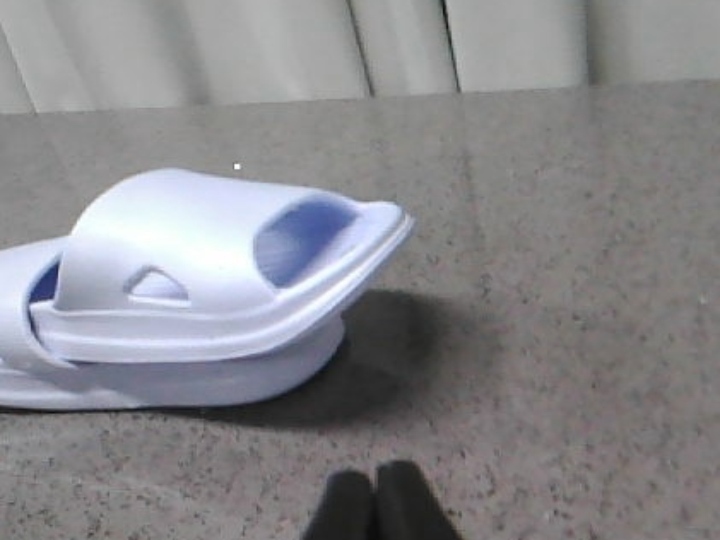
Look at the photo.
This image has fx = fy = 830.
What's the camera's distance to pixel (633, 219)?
0.421 meters
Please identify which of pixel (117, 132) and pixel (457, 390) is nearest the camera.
Pixel (457, 390)
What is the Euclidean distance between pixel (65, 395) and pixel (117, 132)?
0.402 meters
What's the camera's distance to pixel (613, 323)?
0.351 meters
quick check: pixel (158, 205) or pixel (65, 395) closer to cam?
Pixel (158, 205)
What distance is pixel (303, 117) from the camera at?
0.664 meters
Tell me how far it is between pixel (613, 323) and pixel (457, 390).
0.074 meters
